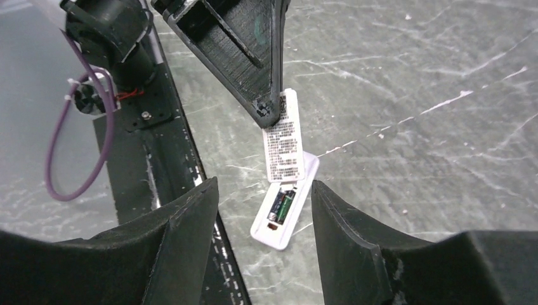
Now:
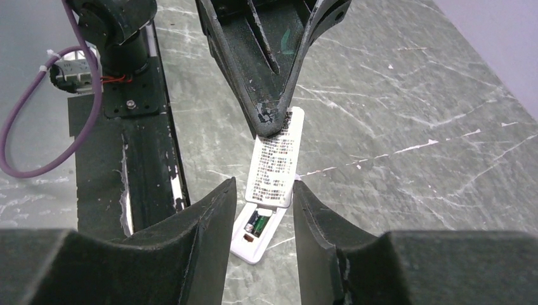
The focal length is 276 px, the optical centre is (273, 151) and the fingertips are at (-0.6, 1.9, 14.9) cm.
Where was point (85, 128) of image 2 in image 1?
[106, 148]
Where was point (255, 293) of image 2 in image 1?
[288, 277]
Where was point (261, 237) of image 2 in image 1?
[284, 224]
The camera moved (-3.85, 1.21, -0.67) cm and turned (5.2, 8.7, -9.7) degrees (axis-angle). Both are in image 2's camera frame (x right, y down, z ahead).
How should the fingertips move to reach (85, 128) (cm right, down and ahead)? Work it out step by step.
Match in image 1: (106, 148)
Lens distortion: small
Without the rotation = (106, 148) rotated by (-5.2, -8.7, 9.7) degrees = (44, 139)
Shift in x = 44 - 85 = -41 px
Pixels from centre = 44 - 273 = -229 px
Depth = (focal length * move right - pixels from centre * move ahead) / shift = (276 * (-3.85) - (-229) * (-0.67)) / (-41) = (-1062.6 - 153.43) / (-41) = -1216.03 / (-41) = 29.7 cm
Right of the camera ≈ -20.4 cm
Down from the camera ≈ -2.4 cm
Offset = (right, down, depth) - fingertips = (-20.4, -2.4, 29.7) - (-0.6, 1.9, 14.9) = (-19.8, -4.3, 14.8) cm
If I closed now, would that point be between the fingertips? no
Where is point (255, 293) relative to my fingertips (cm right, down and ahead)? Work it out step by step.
Match in image 1: (288, 277)
Lens distortion: small
Without the rotation = (288, 277) rotated by (-5.2, -8.7, 9.7) degrees = (221, 307)
Shift in x = 221 - 255 = -34 px
Pixels from centre = 221 - 273 = -52 px
Depth = (focal length * move right - pixels from centre * move ahead) / shift = (276 * (-3.85) - (-52) * (-0.67)) / (-34) = (-1062.6 - 34.84) / (-34) = -1097.44 / (-34) = 32.3 cm
Right of the camera = (x - centre x) * depth / focal length = (255 - 273) * 32.3 / 276 = -2.1 cm
Down from the camera = (y - centre y) * depth / focal length = (293 - 151) * 32.3 / 276 = 16.6 cm
Offset = (right, down, depth) - fingertips = (-2.1, 16.6, 32.3) - (-0.6, 1.9, 14.9) = (-1.5, 14.7, 17.4) cm
If I closed now, would that point be between the fingertips? no
